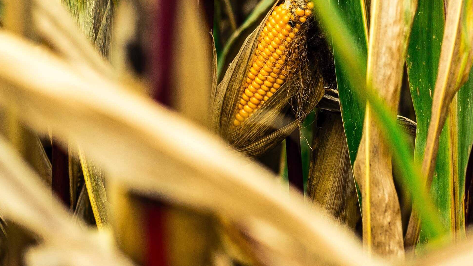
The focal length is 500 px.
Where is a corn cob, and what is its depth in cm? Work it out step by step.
Location: (271, 56)
Endpoints: (237, 125), (295, 4)
Apparent size = sqrt((295 - 237)**2 + (125 - 4)**2) = 134 px
Real size ~ 16.0 cm
Distance from the camera = focal length * real size / apparent size = 500 * 16.0 / 134 = 59.7 cm
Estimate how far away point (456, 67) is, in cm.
38.6
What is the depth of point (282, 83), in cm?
61.7
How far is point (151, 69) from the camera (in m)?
0.273
